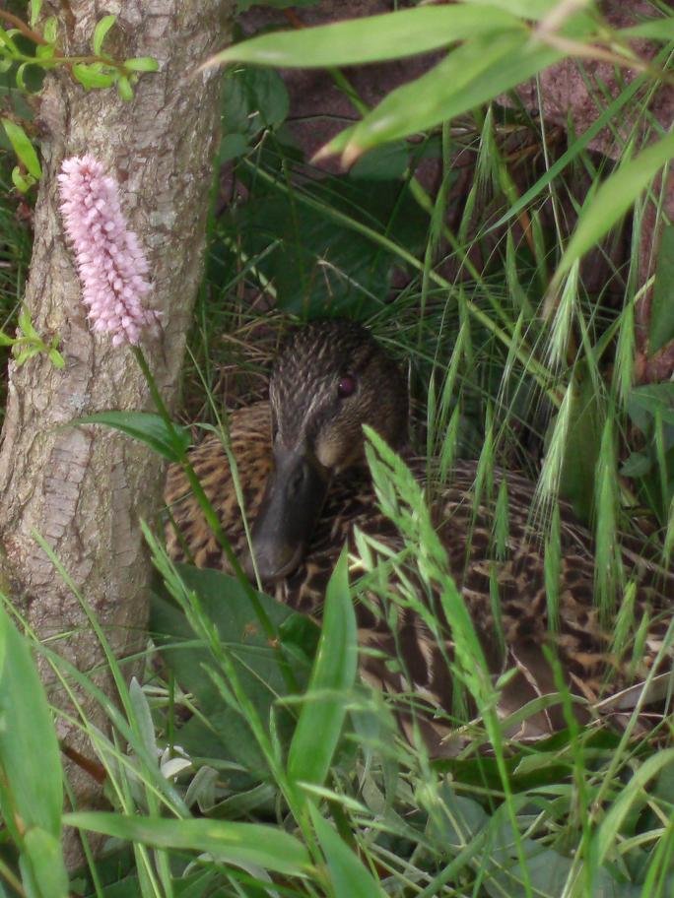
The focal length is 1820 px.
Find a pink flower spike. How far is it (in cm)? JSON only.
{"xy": [105, 252], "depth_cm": 62.9}
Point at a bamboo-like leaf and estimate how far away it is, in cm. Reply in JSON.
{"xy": [369, 37], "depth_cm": 51.1}
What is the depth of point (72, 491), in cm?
77.3
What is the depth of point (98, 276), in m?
0.63
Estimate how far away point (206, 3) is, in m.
0.74
